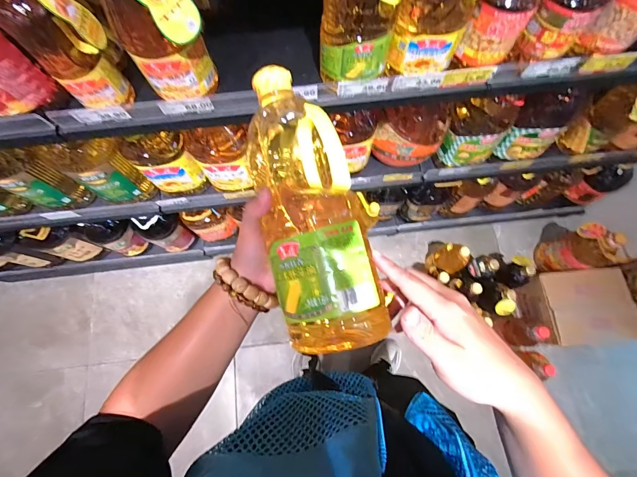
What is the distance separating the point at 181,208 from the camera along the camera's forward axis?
3.402ft

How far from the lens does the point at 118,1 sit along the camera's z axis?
43.5 centimetres

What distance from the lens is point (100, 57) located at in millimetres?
532

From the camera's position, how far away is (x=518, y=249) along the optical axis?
147.5 centimetres

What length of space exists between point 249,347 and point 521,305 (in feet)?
3.784

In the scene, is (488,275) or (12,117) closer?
(12,117)

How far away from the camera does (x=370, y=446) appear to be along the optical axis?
27.8 cm

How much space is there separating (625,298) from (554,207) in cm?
42.6

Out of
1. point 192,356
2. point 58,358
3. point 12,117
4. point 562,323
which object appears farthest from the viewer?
point 58,358

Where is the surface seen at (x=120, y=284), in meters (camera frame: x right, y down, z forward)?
(-0.977, 0.229, 1.609)

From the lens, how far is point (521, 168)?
1041 millimetres

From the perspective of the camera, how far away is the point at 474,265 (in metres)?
1.235

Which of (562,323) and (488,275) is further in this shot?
(562,323)

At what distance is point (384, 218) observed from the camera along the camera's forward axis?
1313mm

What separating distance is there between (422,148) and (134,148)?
0.745 m

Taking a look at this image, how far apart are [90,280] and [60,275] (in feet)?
0.374

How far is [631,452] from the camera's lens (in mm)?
1286

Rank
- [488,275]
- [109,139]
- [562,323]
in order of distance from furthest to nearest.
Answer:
[562,323]
[488,275]
[109,139]

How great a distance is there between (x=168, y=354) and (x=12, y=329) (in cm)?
166.4

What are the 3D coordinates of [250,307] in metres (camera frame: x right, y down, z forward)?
(-0.077, 0.078, 0.371)

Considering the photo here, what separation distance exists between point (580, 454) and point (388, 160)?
2.751ft

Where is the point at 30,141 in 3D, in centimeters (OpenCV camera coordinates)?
(-65.5, -22.0, 74.0)
